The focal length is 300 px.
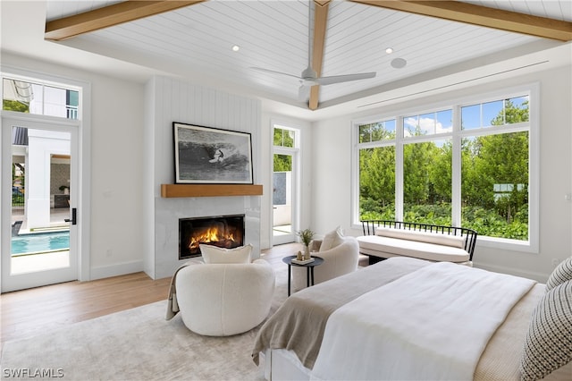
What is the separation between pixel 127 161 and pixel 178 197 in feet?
3.37

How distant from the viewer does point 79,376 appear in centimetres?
213

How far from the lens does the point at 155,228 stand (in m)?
4.33

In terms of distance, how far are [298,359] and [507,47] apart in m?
4.39

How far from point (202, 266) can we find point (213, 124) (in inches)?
116

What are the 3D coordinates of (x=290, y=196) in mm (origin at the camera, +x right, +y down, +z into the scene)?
(94, 136, 7039)

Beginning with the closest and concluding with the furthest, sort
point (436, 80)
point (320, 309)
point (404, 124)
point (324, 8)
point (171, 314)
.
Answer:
point (320, 309) → point (171, 314) → point (324, 8) → point (436, 80) → point (404, 124)

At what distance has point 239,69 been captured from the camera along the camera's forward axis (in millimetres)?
4648

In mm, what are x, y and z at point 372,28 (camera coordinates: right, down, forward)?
(1118, -2104, 3896)

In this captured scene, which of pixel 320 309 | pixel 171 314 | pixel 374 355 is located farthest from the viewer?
pixel 171 314

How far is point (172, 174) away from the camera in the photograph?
4.49 m

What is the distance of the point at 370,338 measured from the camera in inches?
61.1

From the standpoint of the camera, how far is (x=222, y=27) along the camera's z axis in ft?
12.4

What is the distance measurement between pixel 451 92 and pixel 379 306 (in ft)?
14.8

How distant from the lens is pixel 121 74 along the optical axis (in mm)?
4309

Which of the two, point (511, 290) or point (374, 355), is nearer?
point (374, 355)

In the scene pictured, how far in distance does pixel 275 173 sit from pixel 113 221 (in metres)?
3.30

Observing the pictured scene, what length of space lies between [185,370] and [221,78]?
3.99 m

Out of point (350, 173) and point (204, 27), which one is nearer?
point (204, 27)

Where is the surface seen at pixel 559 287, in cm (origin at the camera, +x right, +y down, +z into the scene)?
(140, 50, 154)

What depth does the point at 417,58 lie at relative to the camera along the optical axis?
4.29 metres

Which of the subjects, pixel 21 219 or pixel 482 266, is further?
pixel 482 266

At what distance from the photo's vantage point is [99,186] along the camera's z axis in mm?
4324
